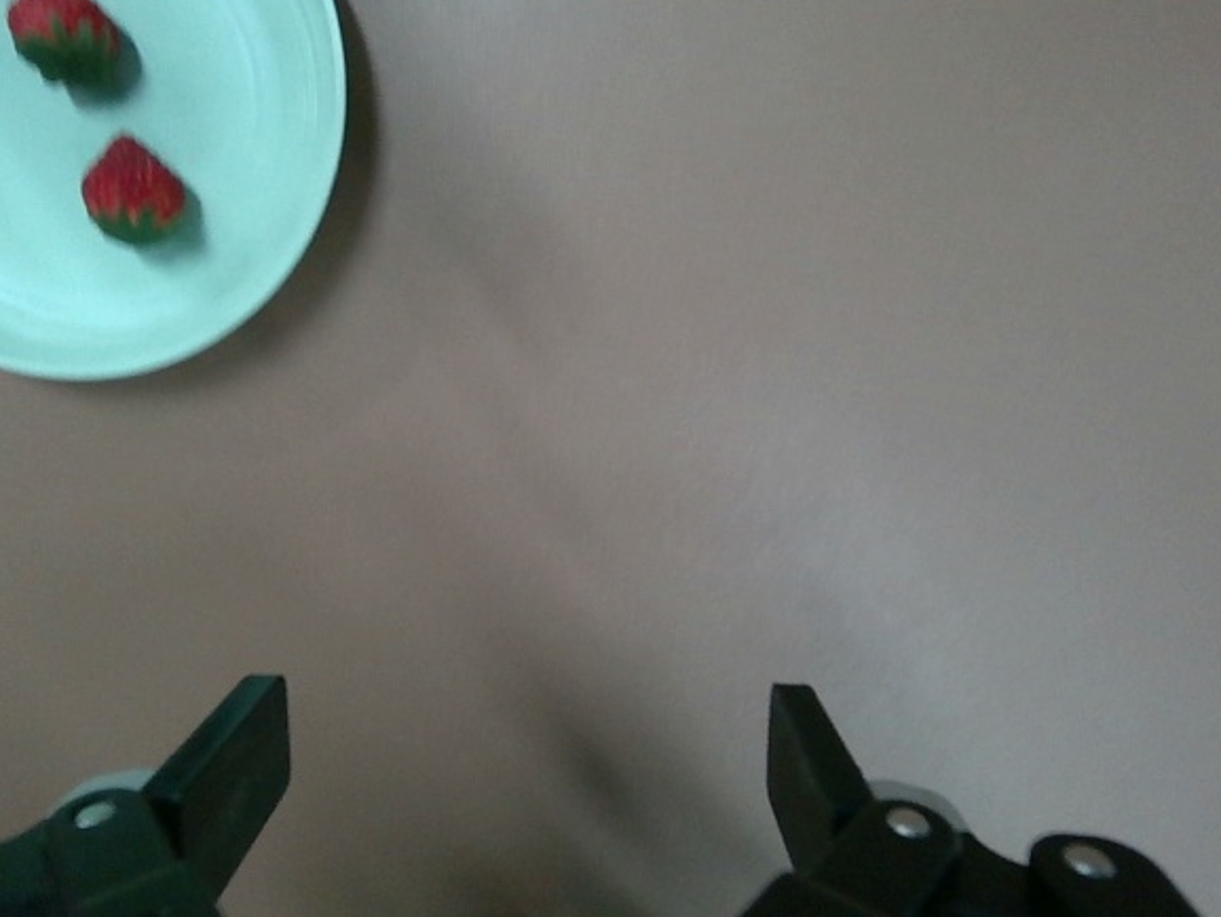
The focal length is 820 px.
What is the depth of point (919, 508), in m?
0.317
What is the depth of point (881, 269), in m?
0.301
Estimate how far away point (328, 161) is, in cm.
27.5
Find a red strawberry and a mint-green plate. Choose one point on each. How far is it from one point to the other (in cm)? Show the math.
Red strawberry: pixel (132, 189), depth ≈ 27.3 cm
Mint-green plate: pixel (13, 282), depth ≈ 29.8 cm
Offset in the image plane ≈ 6.4 cm
Depth offset = 29.8 - 27.3 = 2.5 cm
Distance = √(offset in the image plane² + depth offset²) = √(6.4² + 2.5²) = 6.9 cm
